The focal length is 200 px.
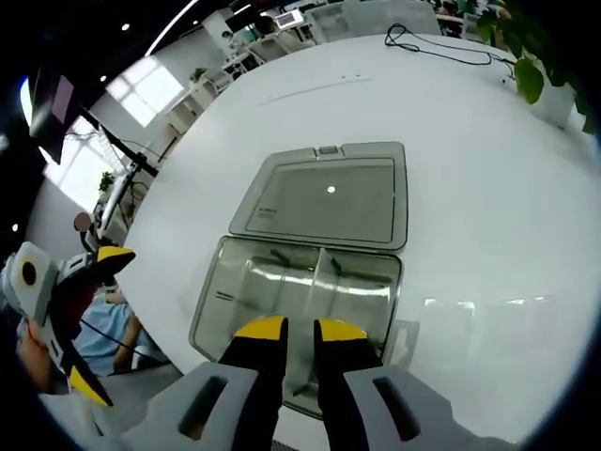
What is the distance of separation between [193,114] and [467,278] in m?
5.089

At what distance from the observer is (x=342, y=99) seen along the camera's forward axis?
11.51 inches

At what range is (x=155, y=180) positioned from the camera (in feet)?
1.872

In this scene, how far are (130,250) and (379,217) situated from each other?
9.08 inches

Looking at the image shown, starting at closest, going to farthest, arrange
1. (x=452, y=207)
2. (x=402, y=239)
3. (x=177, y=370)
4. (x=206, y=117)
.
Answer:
(x=402, y=239) < (x=452, y=207) < (x=177, y=370) < (x=206, y=117)

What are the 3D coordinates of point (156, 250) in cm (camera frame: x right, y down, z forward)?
(-30.1, 4.2, 33.4)

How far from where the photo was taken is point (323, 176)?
19.3 centimetres

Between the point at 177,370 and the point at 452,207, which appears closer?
the point at 452,207

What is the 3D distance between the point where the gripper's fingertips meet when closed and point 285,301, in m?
0.053

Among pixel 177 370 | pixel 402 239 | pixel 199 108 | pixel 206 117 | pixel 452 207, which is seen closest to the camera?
pixel 402 239

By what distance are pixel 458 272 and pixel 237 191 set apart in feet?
0.959

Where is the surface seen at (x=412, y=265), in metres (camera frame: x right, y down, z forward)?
(0.091, 0.029, 0.143)

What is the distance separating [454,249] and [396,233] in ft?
0.211

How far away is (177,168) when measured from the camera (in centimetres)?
48.7

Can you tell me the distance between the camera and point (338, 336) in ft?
0.278

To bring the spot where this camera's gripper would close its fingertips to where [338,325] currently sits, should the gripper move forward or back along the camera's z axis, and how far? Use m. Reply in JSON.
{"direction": "back", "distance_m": 0.031}

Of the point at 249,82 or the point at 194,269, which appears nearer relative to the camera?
the point at 194,269

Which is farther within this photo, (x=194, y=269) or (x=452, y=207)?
(x=194, y=269)

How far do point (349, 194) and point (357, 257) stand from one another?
0.063 meters

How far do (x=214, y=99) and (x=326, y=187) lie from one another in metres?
3.721

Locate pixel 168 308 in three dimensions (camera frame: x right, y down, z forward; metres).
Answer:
(-0.206, 0.122, 0.243)

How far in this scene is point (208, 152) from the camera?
1.379 feet

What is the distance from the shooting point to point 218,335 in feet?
0.553

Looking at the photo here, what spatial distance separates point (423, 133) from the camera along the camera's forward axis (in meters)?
0.191

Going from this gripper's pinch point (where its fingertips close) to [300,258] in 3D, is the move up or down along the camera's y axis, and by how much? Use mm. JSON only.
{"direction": "up", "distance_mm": 37}

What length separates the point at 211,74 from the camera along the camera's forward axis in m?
2.346

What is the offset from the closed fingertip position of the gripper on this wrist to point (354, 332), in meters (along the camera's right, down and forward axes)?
(0.023, -0.011, -0.038)
